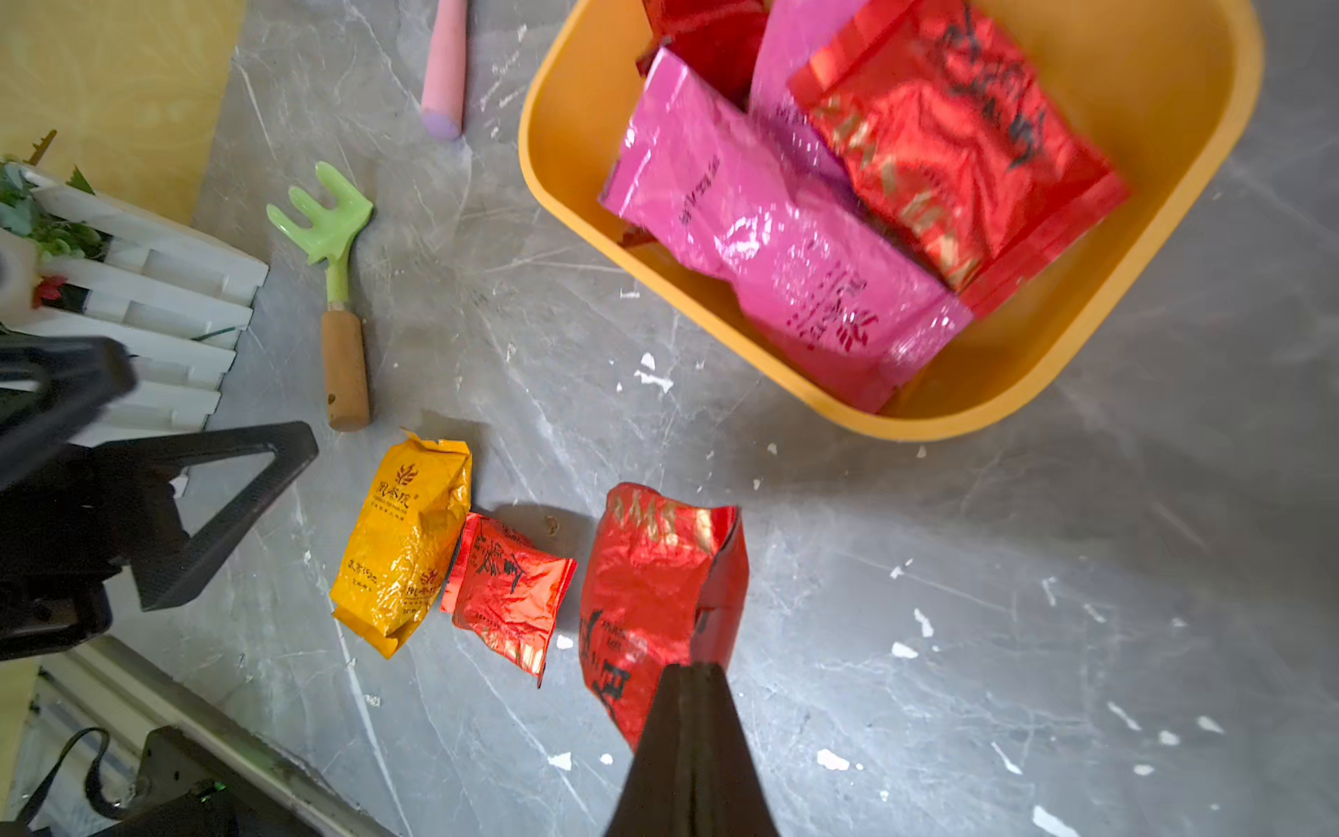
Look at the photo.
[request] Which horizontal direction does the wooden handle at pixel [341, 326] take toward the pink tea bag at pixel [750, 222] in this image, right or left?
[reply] right
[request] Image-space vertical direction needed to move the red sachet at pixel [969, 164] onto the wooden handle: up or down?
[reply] down
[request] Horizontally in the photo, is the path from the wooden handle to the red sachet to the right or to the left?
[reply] right
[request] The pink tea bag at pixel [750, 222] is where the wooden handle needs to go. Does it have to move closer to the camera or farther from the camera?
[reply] closer
